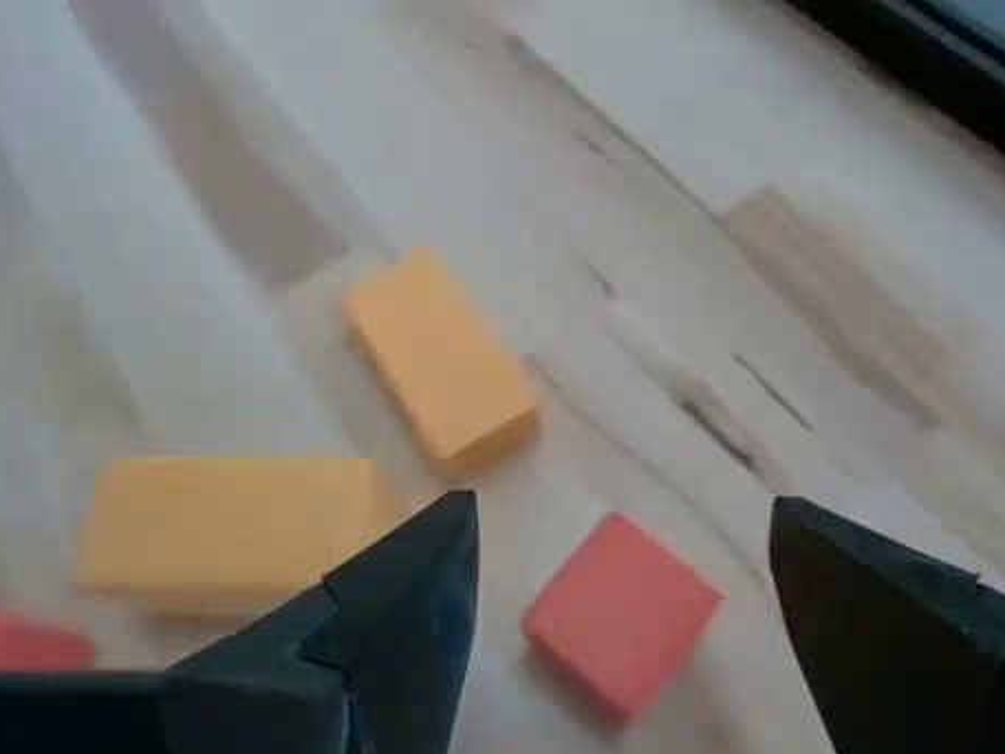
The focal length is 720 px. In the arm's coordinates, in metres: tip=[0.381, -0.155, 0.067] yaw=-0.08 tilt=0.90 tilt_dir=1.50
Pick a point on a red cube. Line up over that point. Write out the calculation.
Red cube: pixel (624, 605)
Going straight down, the gripper lands at: (616, 615)
Gap right in the image ≈ 0.002 m
Gap up in the image ≈ 0.002 m
Image right, in the arm's axes = (cos(yaw), sin(yaw)) = (cos(-0.08), sin(-0.08)) = (0.997, -0.080)
Image up, in the arm's axes = (-sin(yaw), cos(yaw)) = (0.080, 0.997)
Move = gap right × image right + gap up × image up = 0.002 × (0.997, -0.080) + 0.002 × (0.080, 0.997) = (0.002, 0.002) m
Goal = tip + move = (0.381, -0.155) + (0.002, 0.002) = (0.383, -0.153) m
Length of the move = √(0.002² + 0.002²) = 0.003 m
Lined up to begin with (within 0.02 m)? 0.003 < 0.02, so yes
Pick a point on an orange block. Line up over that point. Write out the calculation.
Orange block: pixel (448, 367)
Going straight down, the gripper lands at: (616, 615)
Gap right in the image ≈ -0.042 m
Gap up in the image ≈ 0.063 m
Image right, in the arm's axes = (cos(yaw), sin(yaw)) = (cos(-0.08), sin(-0.08)) = (0.997, -0.080)
Image up, in the arm's axes = (-sin(yaw), cos(yaw)) = (0.080, 0.997)
Move = gap right × image right + gap up × image up = -0.042 × (0.997, -0.080) + 0.063 × (0.080, 0.997) = (-0.037, 0.066) m
Goal = tip + move = (0.381, -0.155) + (-0.037, 0.066) = (0.344, -0.089) m
Length of the move = √((-0.037)² + 0.066²) = 0.076 m
Lined up to begin with (within 0.02 m)? 0.076 ≥ 0.02, so no
